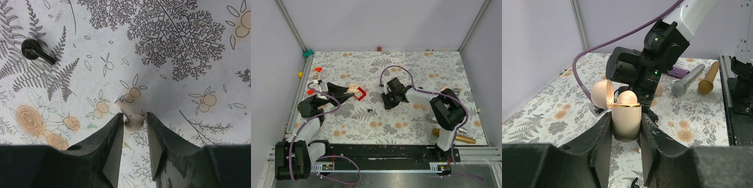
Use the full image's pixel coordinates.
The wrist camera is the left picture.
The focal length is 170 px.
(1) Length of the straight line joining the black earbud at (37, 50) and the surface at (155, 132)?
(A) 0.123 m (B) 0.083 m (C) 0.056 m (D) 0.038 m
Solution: (A)
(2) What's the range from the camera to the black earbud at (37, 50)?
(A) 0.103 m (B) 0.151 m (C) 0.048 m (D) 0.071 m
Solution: (B)
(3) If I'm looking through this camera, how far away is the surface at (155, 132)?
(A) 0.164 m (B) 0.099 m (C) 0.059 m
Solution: (B)
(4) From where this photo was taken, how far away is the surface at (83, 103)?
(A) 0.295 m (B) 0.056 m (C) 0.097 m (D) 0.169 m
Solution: (D)
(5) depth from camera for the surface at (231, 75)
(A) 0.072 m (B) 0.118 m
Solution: (B)
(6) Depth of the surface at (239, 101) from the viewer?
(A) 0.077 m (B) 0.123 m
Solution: (B)
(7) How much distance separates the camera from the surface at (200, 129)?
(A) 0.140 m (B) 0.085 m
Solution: (A)
